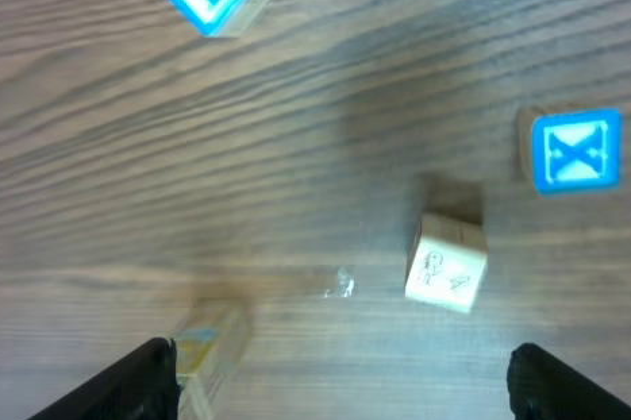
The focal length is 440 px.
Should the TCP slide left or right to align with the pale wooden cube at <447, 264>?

right

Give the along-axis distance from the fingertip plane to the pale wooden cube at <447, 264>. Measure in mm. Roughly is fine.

~88 millimeters

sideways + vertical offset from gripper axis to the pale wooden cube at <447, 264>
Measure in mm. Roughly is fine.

right 39 millimeters, then down 30 millimeters

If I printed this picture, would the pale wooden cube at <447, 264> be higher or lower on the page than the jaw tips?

higher

